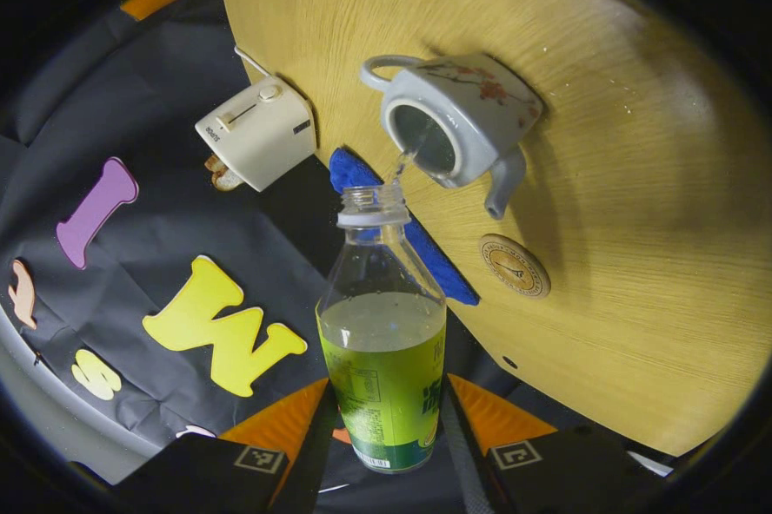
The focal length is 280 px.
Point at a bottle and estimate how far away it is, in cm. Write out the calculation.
Location: (382, 305)
Opposite edges: (320, 335), (444, 323)
Size in pixels = sqrt((444 - 320)^2 + (335 - 323)^2) = 125 px
Actual size: about 5.0 cm
Distance = focal length * actual size / size in pixels = 280 * 5.0 / 125 = 11.2 cm
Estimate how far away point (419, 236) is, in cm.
39.4
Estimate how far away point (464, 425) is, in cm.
9.0
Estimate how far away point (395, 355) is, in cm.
9.9
